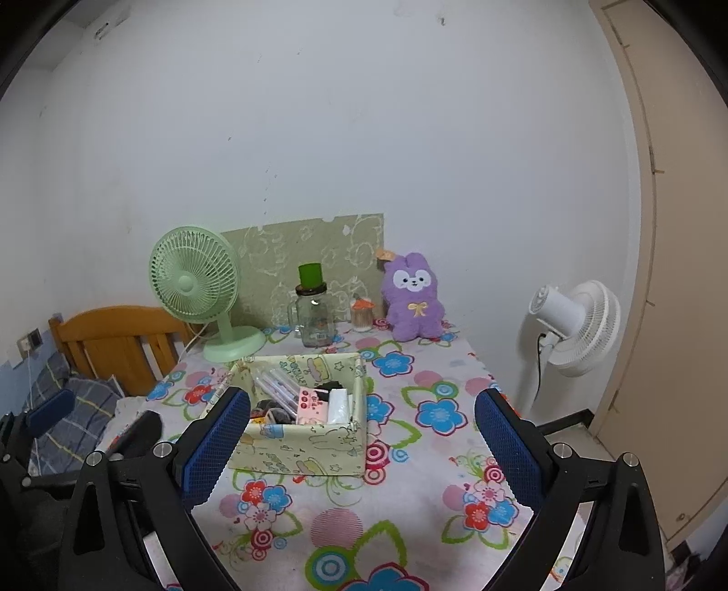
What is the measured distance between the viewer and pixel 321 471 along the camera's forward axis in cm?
30.1

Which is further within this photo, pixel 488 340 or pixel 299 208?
pixel 488 340

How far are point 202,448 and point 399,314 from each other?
577mm

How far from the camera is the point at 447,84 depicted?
21.19 inches

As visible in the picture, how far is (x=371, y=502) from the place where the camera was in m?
0.271

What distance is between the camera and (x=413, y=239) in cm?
70.3

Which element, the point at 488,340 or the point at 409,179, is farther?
the point at 488,340

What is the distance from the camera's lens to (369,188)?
2.135ft

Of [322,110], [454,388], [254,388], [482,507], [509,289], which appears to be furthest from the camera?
[509,289]

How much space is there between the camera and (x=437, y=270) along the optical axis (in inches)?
28.93

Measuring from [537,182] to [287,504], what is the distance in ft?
3.084

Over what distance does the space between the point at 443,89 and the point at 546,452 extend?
0.808 meters

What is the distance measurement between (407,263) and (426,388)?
1.091 feet

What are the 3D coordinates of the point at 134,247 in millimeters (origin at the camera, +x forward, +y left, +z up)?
(649, 713, 199)

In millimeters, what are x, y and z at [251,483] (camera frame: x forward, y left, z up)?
(294, 143, -224)

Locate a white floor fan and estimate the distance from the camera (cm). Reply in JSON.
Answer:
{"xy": [576, 325], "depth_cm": 59.3}

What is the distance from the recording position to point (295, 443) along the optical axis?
282mm

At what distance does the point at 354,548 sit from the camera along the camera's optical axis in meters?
0.214
